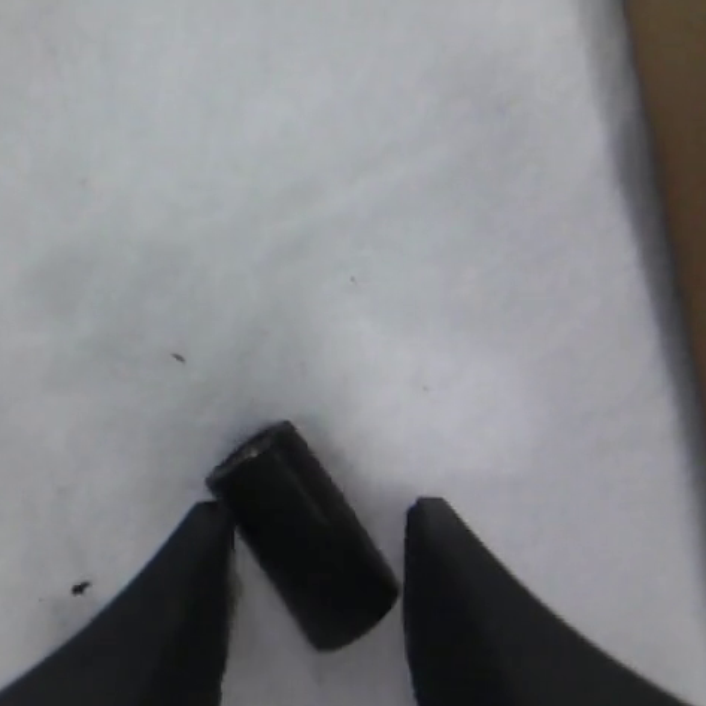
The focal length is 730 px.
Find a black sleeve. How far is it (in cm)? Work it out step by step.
Location: (300, 533)
Endpoints: (260, 566), (351, 507)
Size in pixels = sqrt((351 - 260)**2 + (566 - 507)**2) = 108 px
Physical size ~ 1.6 cm
Depth = focal length * physical size / size in pixels = 730 * 1.6 / 108 = 10.8 cm
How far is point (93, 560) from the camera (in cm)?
13.0
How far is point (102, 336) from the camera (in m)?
0.125
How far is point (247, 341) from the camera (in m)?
0.127
